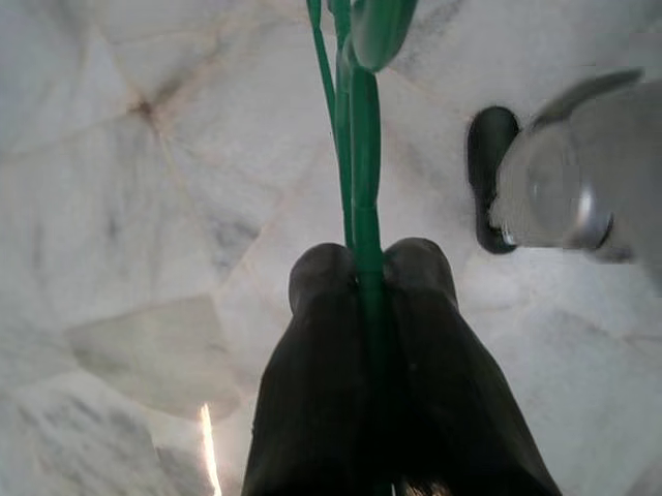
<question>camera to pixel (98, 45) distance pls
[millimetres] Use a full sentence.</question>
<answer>From the viewpoint of this photo, pixel (98, 45) is 630 mm away.</answer>
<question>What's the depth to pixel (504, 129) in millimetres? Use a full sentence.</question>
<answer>In camera coordinates, pixel (504, 129) has a depth of 521 mm.</answer>
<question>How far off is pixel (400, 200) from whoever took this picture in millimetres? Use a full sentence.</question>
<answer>The picture puts pixel (400, 200) at a depth of 593 mm.</answer>
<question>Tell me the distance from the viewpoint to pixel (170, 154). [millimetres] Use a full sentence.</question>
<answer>The depth of pixel (170, 154) is 639 mm.</answer>
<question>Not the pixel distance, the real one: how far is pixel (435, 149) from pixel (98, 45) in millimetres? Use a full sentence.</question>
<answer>The distance separating pixel (435, 149) and pixel (98, 45) is roughly 538 mm.</answer>
